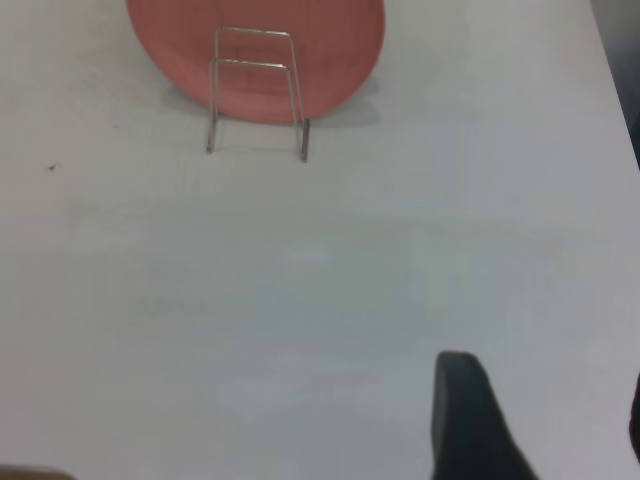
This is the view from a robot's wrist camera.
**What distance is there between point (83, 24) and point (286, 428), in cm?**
45.1 centimeters.

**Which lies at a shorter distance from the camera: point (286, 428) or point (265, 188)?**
Point (286, 428).

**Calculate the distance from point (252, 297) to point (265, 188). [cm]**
10.4 centimeters.

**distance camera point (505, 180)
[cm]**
53.6 centimeters.

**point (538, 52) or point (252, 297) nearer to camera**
Point (252, 297).

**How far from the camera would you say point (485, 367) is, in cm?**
44.7 centimeters.

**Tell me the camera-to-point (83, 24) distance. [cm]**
61.4 centimeters.

